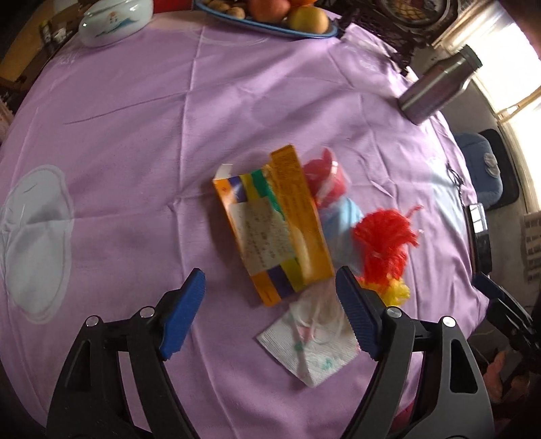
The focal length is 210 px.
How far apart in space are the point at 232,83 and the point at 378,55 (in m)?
0.466

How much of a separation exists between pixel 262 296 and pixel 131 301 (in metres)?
0.100

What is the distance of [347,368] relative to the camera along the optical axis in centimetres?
14.8

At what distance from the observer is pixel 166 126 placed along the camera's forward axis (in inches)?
6.34

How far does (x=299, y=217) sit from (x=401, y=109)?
345 mm

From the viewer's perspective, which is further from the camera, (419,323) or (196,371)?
(196,371)

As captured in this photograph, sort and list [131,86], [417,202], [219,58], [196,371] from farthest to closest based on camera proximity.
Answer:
[417,202] → [219,58] → [131,86] → [196,371]

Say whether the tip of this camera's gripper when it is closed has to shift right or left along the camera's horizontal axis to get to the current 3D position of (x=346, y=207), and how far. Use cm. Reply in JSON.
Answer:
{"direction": "right", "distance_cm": 5.7}

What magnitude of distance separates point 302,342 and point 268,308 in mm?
42

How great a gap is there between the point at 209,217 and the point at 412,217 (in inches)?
9.37

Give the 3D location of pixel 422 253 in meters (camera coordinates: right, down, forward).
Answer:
(0.195, 0.048, 0.213)

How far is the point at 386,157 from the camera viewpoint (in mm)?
235

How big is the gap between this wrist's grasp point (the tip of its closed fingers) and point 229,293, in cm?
3.9

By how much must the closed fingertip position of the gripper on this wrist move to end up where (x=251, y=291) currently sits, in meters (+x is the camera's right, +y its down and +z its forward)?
(-0.014, 0.021, 0.017)

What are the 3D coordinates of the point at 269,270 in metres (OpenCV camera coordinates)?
(-0.001, 0.039, 0.144)

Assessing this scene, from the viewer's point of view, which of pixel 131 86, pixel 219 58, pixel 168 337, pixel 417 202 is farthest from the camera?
pixel 417 202

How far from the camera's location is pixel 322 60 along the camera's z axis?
266 mm

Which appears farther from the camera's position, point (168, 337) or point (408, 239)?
point (408, 239)

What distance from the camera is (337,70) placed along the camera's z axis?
268 mm

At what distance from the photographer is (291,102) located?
211mm

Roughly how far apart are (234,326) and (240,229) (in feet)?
0.237

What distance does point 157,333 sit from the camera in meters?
0.061

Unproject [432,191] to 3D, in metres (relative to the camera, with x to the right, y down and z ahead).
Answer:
(0.254, -0.039, 0.255)

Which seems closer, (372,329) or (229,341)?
(372,329)

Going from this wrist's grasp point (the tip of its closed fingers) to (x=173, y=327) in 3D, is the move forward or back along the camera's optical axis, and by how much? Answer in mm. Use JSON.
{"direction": "back", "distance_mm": 64}

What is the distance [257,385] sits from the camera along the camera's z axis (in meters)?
0.126

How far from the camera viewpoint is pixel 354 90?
0.854 ft
